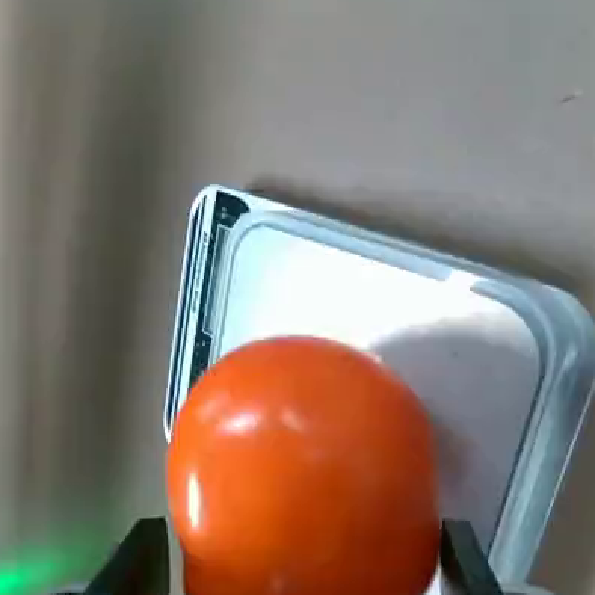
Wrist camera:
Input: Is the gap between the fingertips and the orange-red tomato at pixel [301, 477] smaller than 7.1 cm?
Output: Yep.
